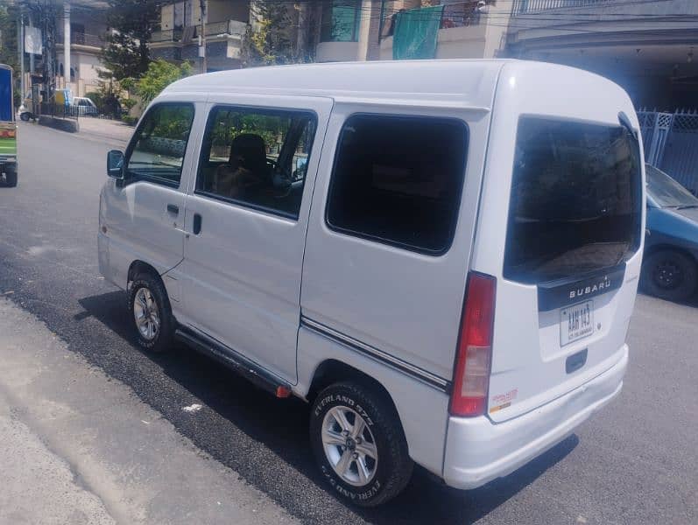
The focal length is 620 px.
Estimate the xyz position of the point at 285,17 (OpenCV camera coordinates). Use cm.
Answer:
(-280, -1074, 2720)

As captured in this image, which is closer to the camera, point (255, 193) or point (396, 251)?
point (396, 251)

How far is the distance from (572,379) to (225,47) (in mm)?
31059

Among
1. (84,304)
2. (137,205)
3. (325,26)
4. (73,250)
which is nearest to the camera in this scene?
(137,205)

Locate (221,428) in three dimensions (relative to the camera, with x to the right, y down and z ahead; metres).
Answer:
(-0.81, 1.05, 3.95)

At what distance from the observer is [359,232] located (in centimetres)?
305

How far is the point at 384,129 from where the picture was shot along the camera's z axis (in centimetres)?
301

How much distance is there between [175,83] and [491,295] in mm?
3247

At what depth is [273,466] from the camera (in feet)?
11.7

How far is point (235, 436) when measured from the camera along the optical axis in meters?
3.86

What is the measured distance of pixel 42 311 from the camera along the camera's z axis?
19.2ft

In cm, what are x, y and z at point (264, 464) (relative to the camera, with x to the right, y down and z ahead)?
(-48, 116, 358)

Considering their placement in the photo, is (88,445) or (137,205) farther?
(137,205)

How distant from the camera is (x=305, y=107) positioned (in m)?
3.44

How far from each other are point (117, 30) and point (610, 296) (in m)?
45.8

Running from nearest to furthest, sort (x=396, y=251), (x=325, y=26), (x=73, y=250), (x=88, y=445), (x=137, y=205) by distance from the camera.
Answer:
(x=396, y=251)
(x=88, y=445)
(x=137, y=205)
(x=73, y=250)
(x=325, y=26)

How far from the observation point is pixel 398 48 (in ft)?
68.3

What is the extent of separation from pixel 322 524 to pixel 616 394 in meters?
1.84

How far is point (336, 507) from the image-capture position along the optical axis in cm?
323

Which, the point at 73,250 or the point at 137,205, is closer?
the point at 137,205

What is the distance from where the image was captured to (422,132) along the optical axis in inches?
112

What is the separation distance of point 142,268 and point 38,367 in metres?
1.06

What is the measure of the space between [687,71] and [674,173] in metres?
4.76
